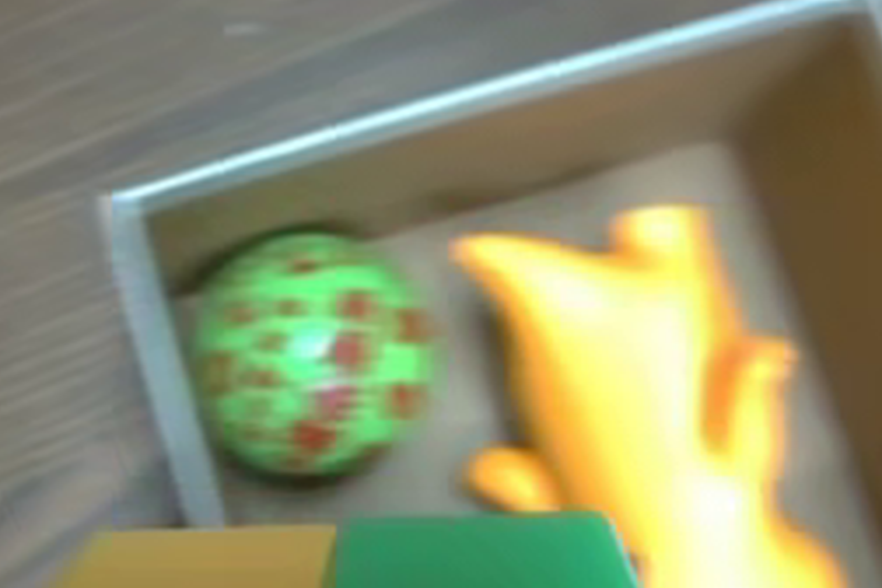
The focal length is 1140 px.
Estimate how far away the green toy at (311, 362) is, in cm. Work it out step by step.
True span ≈ 6.3 cm
Edges: (311, 232), (311, 474)
Apparent span = 474 - 232 = 242 px
Distance from the camera = focal length · true span / apparent span = 1140 · 6.3 / 242 = 29.7 cm
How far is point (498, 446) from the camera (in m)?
0.347
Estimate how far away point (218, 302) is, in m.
0.299
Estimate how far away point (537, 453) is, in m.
0.322
